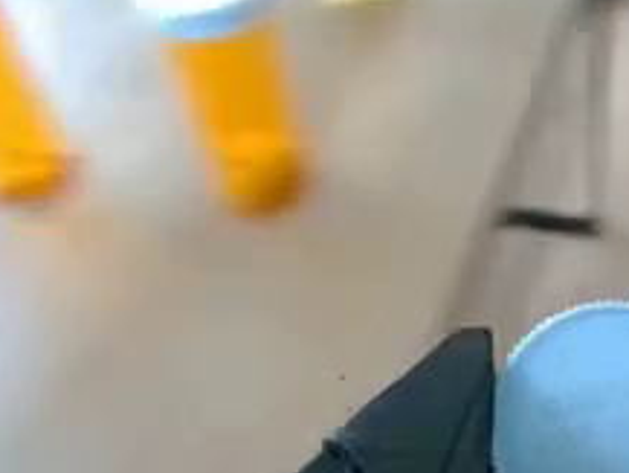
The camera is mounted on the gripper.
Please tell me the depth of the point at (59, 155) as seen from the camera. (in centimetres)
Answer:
Looks like 27.5 centimetres.
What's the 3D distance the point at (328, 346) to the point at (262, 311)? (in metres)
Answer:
My estimate is 0.020 metres.
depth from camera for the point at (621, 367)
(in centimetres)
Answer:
8.9 centimetres, roughly.
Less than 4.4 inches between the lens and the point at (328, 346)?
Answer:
nope
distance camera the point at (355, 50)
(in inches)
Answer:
It's about 11.3 inches away.
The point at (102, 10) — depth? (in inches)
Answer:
13.0 inches or so.
